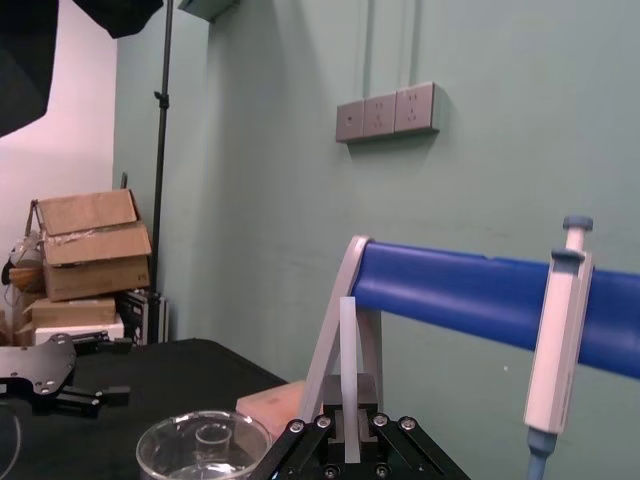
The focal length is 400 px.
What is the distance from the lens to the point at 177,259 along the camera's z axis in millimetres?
1693

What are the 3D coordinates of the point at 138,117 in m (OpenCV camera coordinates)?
(-0.993, -0.691, 2.095)

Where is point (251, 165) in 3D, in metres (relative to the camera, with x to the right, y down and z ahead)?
(-0.235, -0.262, 1.276)

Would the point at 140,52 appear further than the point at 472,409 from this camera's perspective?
Yes

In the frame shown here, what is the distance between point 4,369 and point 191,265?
1.264m

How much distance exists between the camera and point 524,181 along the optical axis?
66.4 cm

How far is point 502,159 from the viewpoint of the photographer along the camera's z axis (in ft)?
2.266

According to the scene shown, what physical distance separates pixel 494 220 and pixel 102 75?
97.61 inches

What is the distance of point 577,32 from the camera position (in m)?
0.607

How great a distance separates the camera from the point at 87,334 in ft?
1.413

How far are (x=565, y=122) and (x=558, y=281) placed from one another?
1.570ft

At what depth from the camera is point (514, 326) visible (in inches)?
11.77

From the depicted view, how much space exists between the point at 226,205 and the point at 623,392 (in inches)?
46.81

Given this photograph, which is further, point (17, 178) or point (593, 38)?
point (17, 178)

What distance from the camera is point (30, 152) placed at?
212.9 cm

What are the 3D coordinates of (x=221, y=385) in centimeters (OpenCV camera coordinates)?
(-17.0, 23.1, 65.0)

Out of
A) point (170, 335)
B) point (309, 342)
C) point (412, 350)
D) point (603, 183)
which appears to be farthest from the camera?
point (170, 335)

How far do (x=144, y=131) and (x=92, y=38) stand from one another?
30.36 inches

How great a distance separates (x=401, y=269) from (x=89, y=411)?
0.317m

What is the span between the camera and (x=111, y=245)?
1.689 meters

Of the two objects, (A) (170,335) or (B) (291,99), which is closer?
(B) (291,99)

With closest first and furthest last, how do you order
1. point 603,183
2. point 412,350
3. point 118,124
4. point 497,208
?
point 603,183, point 497,208, point 412,350, point 118,124

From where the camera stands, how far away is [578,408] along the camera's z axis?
0.600 metres
